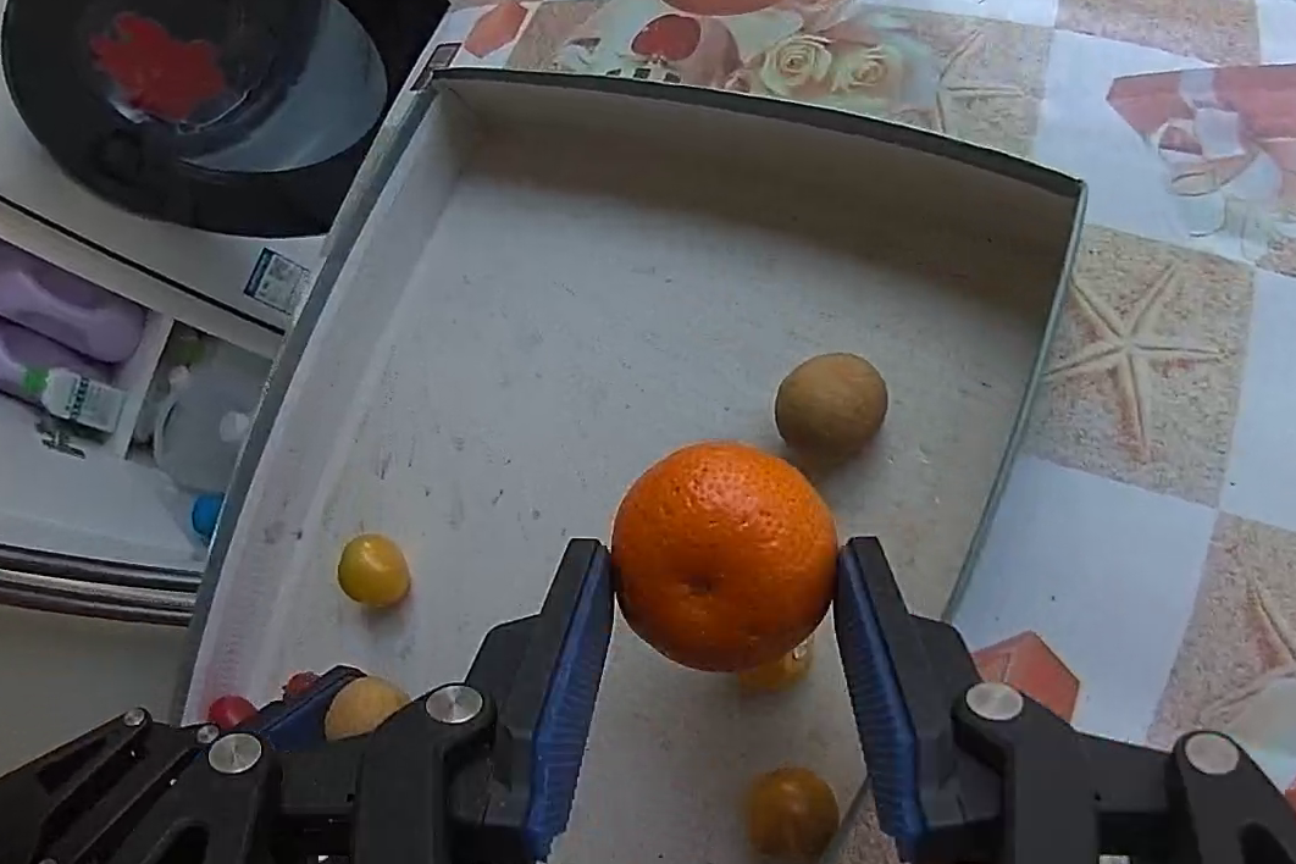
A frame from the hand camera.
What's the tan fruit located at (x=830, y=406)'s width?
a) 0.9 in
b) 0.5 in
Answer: a)
